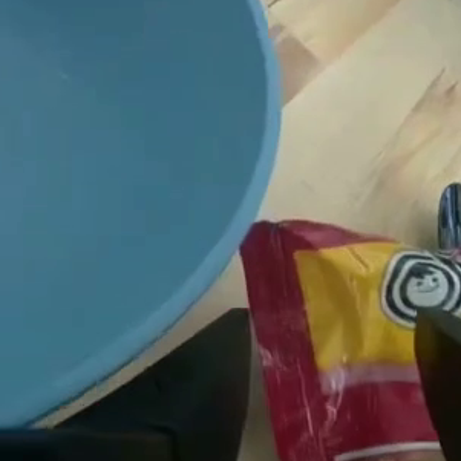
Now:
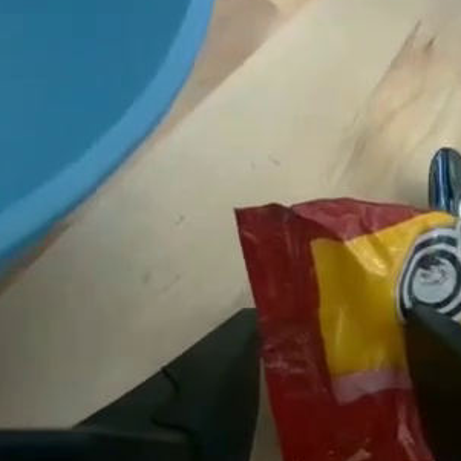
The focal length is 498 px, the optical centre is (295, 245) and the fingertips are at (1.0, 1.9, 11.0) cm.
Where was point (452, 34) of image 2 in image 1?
out of view
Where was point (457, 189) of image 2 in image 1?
out of view
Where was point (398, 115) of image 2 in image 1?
[419, 153]
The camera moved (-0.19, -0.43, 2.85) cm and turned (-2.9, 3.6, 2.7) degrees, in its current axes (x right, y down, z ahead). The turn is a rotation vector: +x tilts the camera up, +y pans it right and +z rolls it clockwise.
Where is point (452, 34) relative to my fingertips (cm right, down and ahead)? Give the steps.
In image 1: out of view, so can't triangulate
Estimated depth ≈ 26.3 cm
Right of the camera = (x − centre x) × depth ÷ focal length = (452 − 295) × 26.3 ÷ 498 = 8.3 cm
Down from the camera = (y − centre y) × depth ÷ focal length = (34 − 245) × 26.3 ÷ 498 = -11.1 cm
From the fingertips = (right, down, depth) − fingertips = (8.3, -11.1, 26.3) − (1.0, 1.9, 11.0) = (7.3, -13.0, 15.3) cm
Is that point where the fingertips would close? no
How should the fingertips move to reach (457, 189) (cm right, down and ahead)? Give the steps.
In image 1: out of view, so can't triangulate
Estimated depth ≈ 16.6 cm
Right of the camera = (x − centre x) × depth ÷ focal length = (457 − 295) × 16.6 ÷ 498 = 5.4 cm
Down from the camera = (y − centre y) × depth ÷ focal length = (189 − 245) × 16.6 ÷ 498 = -1.9 cm
From the fingertips = (right, down, depth) − fingertips = (5.4, -1.9, 16.6) − (1.0, 1.9, 11.0) = (4.4, -3.8, 5.6) cm
Is that point where the fingertips would close? no
